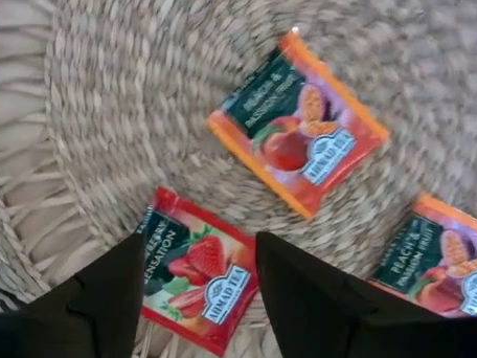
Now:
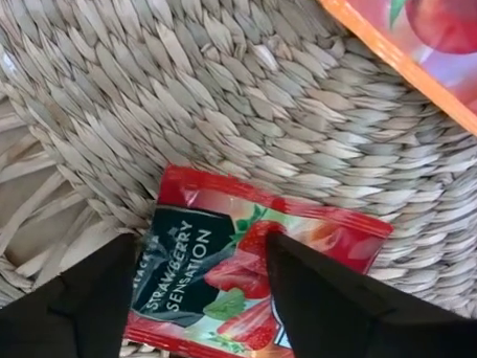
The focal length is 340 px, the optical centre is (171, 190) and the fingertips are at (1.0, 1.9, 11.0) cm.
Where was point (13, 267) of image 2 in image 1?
[32, 264]
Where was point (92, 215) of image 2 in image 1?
[89, 236]
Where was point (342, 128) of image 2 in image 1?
[235, 202]
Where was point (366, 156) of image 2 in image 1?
[248, 219]
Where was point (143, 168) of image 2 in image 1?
[124, 211]
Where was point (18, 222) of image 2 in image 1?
[43, 234]
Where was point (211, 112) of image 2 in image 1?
[165, 184]
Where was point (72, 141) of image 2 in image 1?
[87, 191]
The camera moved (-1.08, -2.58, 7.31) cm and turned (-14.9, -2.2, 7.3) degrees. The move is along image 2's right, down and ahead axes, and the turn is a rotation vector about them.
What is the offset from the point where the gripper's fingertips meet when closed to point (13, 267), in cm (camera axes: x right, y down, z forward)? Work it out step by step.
In image 1: (32, 264)
Lens distortion: small
With the camera's turn undone = (32, 264) rotated by (14.9, 2.2, -7.3) degrees = (55, 190)
Shift in y = 190 - 267 = -77 px
Pixels from centre = 190 - 190 = 0 px
Depth = (focal length · move down - pixels from centre · move ahead) / shift = (340 · (-2.58) - 0 · 7.31) / (-77) = (-877.2 - 0) / (-77) = -877.2 / (-77) = 11.4 cm
Right of the camera = (x - centre x) · depth / focal length = (13 - 171) · 11.4 / 340 = -5.3 cm
Down from the camera = (y - centre y) · depth / focal length = (267 - 190) · 11.4 / 340 = 2.6 cm
From the fingertips = (right, down, depth) - fingertips = (-5.3, 2.6, 11.4) - (1.0, 1.9, 11.0) = (-6.3, 0.7, 0.4) cm
Between the fingers? no
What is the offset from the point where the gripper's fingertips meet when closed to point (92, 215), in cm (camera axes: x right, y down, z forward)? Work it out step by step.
In image 1: (89, 236)
Lens distortion: small
With the camera's turn undone = (89, 236) rotated by (14.9, 2.2, -7.3) degrees = (104, 156)
Shift in y = 156 - 215 = -59 px
Pixels from centre = 156 - 190 = -34 px
Depth = (focal length · move down - pixels from centre · move ahead) / shift = (340 · (-2.58) - (-34) · 7.31) / (-59) = (-877.2 - (-248.54)) / (-59) = -628.66 / (-59) = 10.7 cm
Right of the camera = (x - centre x) · depth / focal length = (92 - 171) · 10.7 / 340 = -2.5 cm
Down from the camera = (y - centre y) · depth / focal length = (215 - 190) · 10.7 / 340 = 0.8 cm
From the fingertips = (right, down, depth) - fingertips = (-2.5, 0.8, 10.7) - (1.0, 1.9, 11.0) = (-3.5, -1.1, -0.3) cm
Between the fingers? maybe
